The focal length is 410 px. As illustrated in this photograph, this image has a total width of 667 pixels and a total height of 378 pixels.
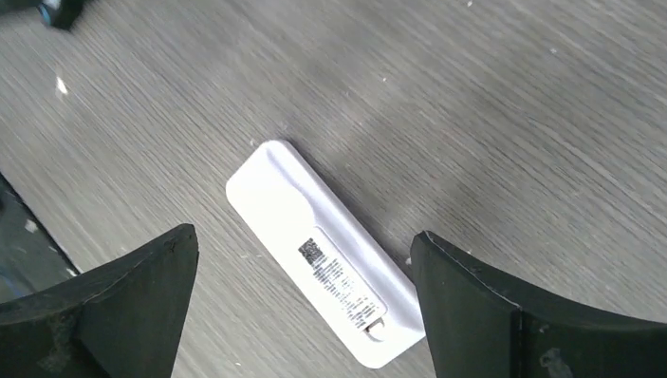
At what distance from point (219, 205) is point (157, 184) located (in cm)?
5.1

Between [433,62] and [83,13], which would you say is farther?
[83,13]

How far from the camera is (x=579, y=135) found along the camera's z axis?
7.51 inches

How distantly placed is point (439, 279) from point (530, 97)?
12.1cm

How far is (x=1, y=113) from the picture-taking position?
31.7 centimetres

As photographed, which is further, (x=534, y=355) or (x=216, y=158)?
(x=216, y=158)

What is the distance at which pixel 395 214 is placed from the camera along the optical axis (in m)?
0.221

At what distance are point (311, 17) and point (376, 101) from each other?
6.0 centimetres

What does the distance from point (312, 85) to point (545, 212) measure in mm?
135

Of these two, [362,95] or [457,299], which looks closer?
[457,299]

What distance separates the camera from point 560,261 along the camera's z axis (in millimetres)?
198

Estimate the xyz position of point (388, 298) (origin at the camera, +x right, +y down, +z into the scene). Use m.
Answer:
(0.027, 0.055, 0.208)

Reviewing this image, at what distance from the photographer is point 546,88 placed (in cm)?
19.3

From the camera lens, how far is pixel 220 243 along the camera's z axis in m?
0.259

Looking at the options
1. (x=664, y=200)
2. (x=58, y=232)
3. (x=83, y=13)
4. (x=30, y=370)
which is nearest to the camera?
(x=30, y=370)

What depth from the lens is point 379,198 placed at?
223 mm

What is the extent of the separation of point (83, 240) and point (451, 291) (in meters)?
0.291

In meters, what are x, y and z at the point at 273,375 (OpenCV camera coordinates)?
(-0.038, 0.117, 0.255)

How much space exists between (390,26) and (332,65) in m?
0.036

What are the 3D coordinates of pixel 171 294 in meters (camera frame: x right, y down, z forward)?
(-0.048, 0.031, 0.119)

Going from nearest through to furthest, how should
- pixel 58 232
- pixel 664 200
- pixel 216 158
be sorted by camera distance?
pixel 664 200
pixel 216 158
pixel 58 232

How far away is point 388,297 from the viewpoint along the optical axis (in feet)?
0.682

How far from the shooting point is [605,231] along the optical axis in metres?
0.191
